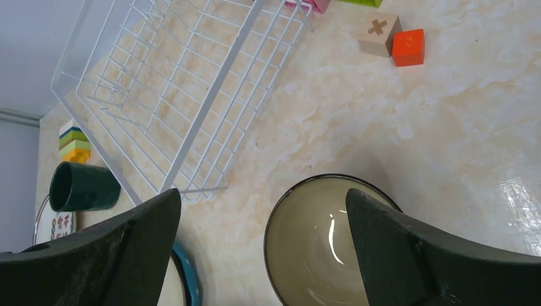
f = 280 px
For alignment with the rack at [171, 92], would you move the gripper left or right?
left
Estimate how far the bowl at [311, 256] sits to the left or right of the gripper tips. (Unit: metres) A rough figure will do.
0.04 m right
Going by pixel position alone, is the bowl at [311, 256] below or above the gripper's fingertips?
below
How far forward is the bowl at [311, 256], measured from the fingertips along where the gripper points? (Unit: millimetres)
~18 mm
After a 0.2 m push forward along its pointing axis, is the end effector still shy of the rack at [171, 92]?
yes
